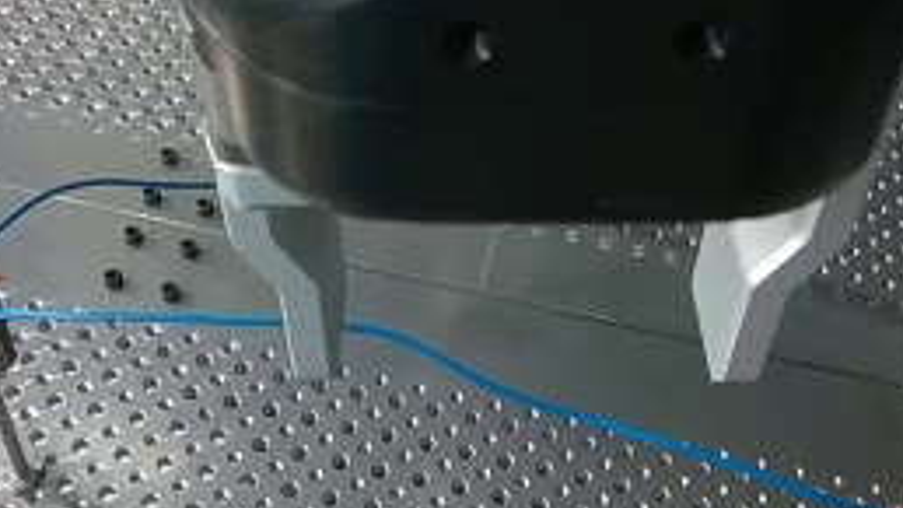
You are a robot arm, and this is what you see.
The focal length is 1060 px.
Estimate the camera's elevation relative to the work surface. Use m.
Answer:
0.470
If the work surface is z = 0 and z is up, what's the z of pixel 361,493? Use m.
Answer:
0.000
